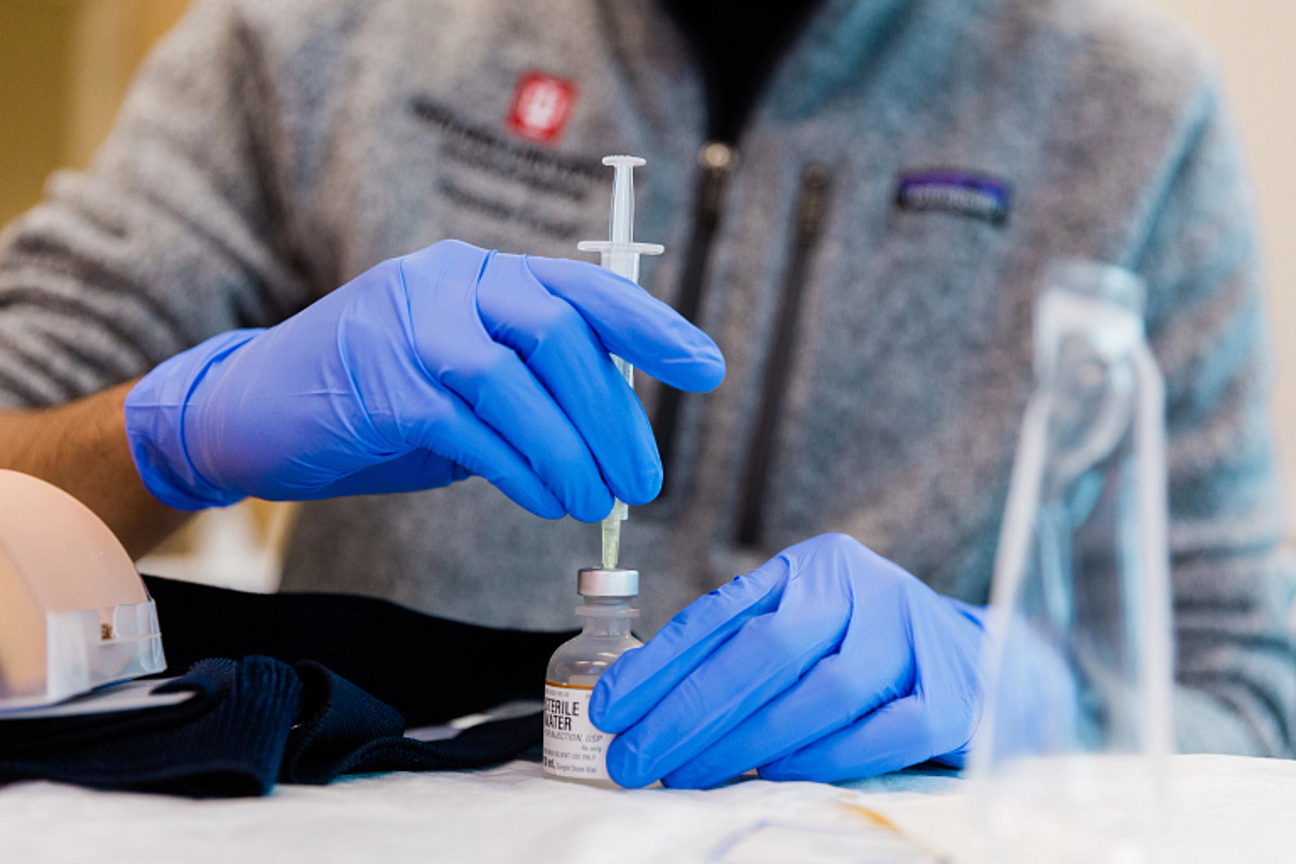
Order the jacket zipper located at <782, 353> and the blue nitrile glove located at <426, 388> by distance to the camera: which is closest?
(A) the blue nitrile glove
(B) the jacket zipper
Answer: (A) the blue nitrile glove
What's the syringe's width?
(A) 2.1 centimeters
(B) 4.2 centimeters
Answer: (A) 2.1 centimeters
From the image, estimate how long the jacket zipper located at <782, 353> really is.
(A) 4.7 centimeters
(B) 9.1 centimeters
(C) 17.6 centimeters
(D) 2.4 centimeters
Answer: (C) 17.6 centimeters
